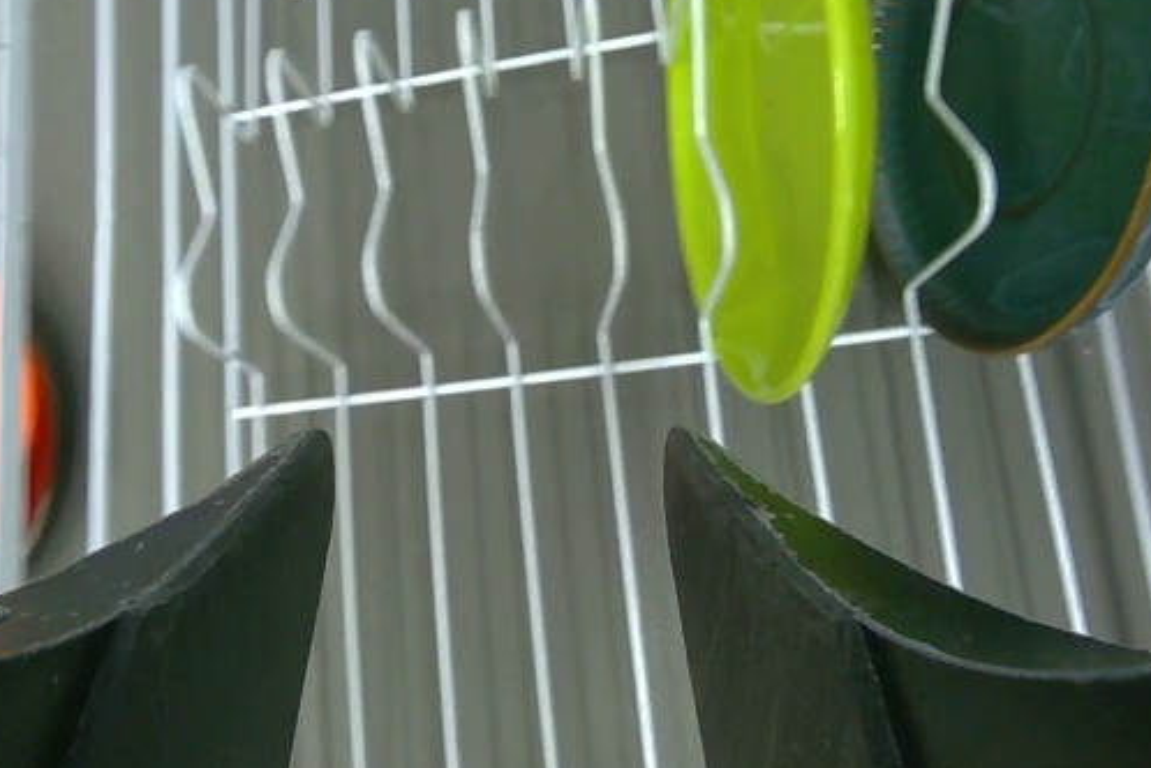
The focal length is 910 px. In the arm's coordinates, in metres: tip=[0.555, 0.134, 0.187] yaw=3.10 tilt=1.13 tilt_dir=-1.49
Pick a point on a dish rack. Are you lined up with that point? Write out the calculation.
Dish rack: pixel (10, 112)
Going straight down, the gripper lands at: (620, 496)
Offset right in the picture ~ -0.253 m
Offset up in the picture ~ 0.163 m
Picture right, in the arm's axes = (cos(yaw), sin(yaw)) = (cos(3.10), sin(3.10)) = (-0.999, 0.042)
Picture up, in the arm's axes = (-sin(yaw), cos(yaw)) = (-0.042, -0.999)
Move = offset right * picture right + offset up * picture up = -0.253 * (-0.999, 0.042) + 0.163 * (-0.042, -0.999) = (0.246, -0.173) m
Target = tip + move = (0.555, 0.134) + (0.246, -0.173) = (0.801, -0.039) m
Length of the move = sqrt(0.246**2 + (-0.173)**2) = 0.301 m
Lined up (within 0.02 m)? 0.301 >= 0.02, so no
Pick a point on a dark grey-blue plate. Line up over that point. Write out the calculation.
Dark grey-blue plate: pixel (1041, 63)
Going straight down, the gripper lands at: (620, 496)
Offset right in the picture ~ 0.118 m
Offset up in the picture ~ 0.100 m
Picture right, in the arm's axes = (cos(yaw), sin(yaw)) = (cos(3.10), sin(3.10)) = (-0.999, 0.042)
Picture up, in the arm's axes = (-sin(yaw), cos(yaw)) = (-0.042, -0.999)
Move = offset right * picture right + offset up * picture up = 0.118 * (-0.999, 0.042) + 0.100 * (-0.042, -0.999) = (-0.122, -0.095) m
Target = tip + move = (0.555, 0.134) + (-0.122, -0.095) = (0.433, 0.039) m
Length of the move = sqrt((-0.122)**2 + (-0.095)**2) = 0.155 m
Lined up before the move (within 0.02 m)? 0.155 >= 0.02, so no
